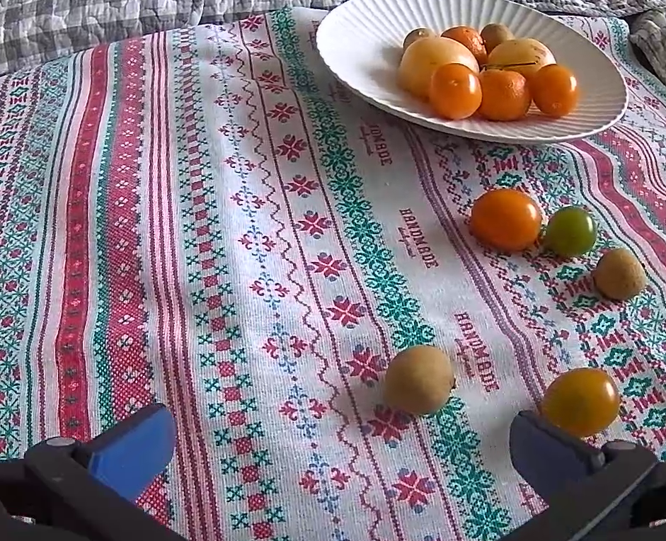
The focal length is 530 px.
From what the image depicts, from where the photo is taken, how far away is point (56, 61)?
0.36 m

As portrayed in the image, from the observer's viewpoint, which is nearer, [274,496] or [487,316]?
[274,496]

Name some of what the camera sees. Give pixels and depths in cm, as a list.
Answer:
- green tomato (570, 229): 24.7 cm
- tan round fruit (618, 274): 22.7 cm
- yellow-orange tomato (580, 402): 18.3 cm
- white ribbed plate (365, 40): 34.7 cm
- patterned cloth (216, 229): 25.0 cm
- orange tomato (505, 218): 24.6 cm

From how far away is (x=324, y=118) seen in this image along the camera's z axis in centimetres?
30.0

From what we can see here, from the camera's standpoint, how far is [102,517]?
0.223 feet

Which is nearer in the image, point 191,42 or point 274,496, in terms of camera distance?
point 274,496

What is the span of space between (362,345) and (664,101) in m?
0.35

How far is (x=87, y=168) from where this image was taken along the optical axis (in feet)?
0.92

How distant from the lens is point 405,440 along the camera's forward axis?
7.71 inches

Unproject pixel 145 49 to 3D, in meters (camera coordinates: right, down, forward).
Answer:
(-0.142, -0.168, 0.358)

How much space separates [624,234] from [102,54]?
38.3 centimetres

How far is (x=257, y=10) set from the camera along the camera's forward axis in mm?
401

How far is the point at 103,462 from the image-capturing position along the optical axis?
9.8cm

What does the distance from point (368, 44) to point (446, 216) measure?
153mm

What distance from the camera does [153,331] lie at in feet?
0.70

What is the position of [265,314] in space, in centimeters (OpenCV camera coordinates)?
(-2.8, 1.8, 22.0)

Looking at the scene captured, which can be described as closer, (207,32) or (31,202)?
(31,202)

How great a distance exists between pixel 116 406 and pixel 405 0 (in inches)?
13.84
